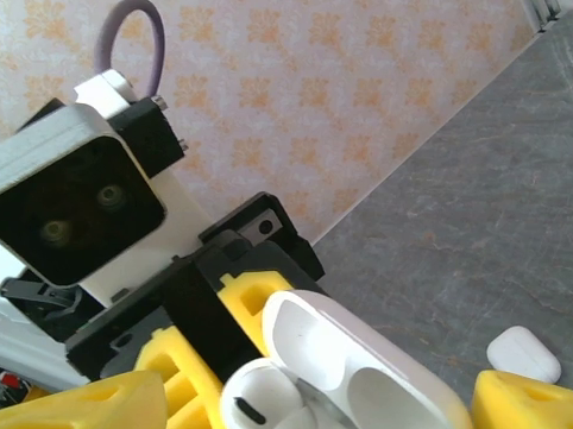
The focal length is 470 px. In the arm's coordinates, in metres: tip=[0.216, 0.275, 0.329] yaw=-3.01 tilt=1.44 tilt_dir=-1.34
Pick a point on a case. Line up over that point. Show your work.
Case: at (408, 411)
Where the gripper would land: (345, 413)
Gap right in the picture ≈ 0.014 m
Gap up in the picture ≈ -0.004 m
Picture right, in the arm's axes = (cos(yaw), sin(yaw)) = (cos(-3.01), sin(-3.01)) = (-0.991, -0.131)
Picture up, in the arm's axes = (-sin(yaw), cos(yaw)) = (0.131, -0.991)
Move = gap right · picture right + gap up · picture up = 0.014 · (-0.991, -0.131) + (-0.004) · (0.131, -0.991) = (-0.014, 0.002) m
New position = tip + move = (0.216, 0.275) + (-0.014, 0.002) = (0.202, 0.277) m
Length of the move = √((-0.014)² + 0.002²) = 0.014 m
Lined up already (within 0.02 m)? 0.014 < 0.02, so yes
